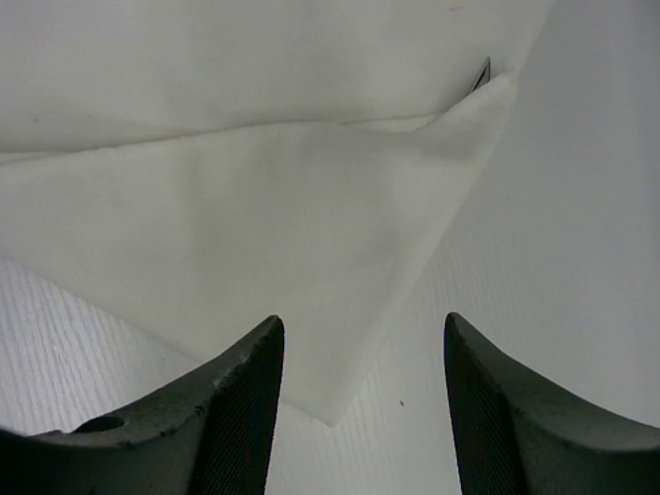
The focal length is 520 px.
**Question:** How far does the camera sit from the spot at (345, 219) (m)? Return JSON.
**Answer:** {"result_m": 0.291}

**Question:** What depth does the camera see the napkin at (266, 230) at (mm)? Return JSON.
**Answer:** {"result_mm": 278}

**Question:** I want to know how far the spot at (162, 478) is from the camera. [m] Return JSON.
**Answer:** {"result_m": 0.063}

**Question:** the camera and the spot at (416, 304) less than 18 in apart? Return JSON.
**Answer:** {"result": true}

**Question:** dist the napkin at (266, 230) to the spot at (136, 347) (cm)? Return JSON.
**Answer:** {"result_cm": 8.7}

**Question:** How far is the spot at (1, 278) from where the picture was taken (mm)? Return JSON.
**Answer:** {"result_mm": 243}

